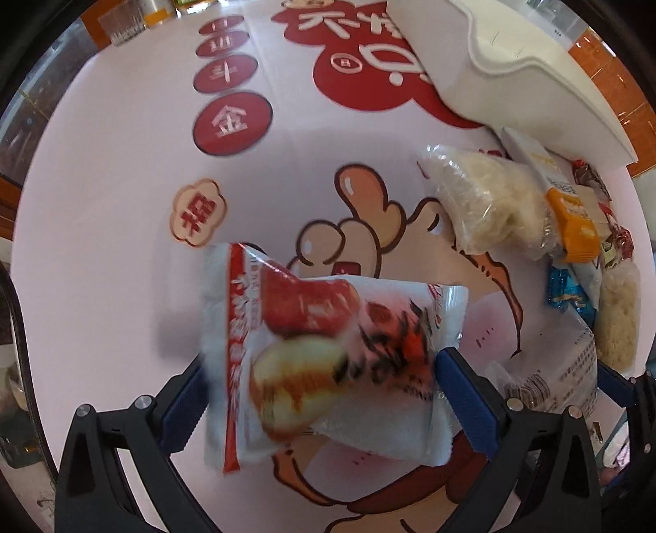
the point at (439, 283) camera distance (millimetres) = 122
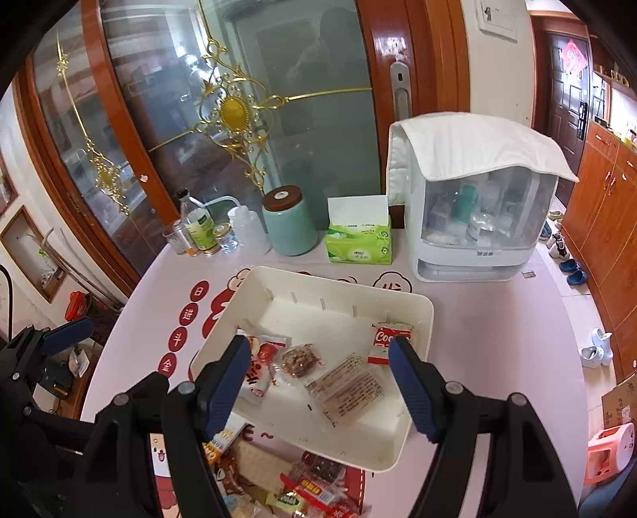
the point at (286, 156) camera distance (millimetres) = 487
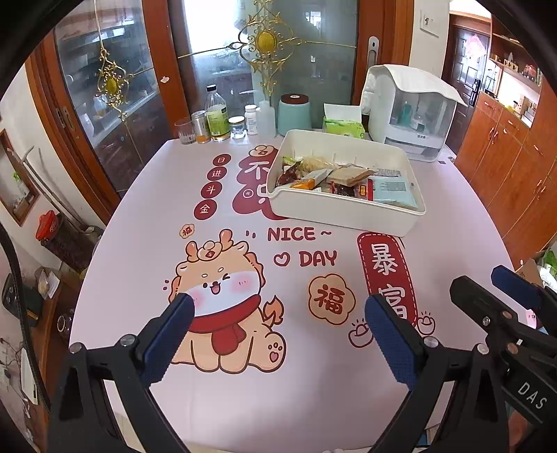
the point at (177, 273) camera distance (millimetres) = 363
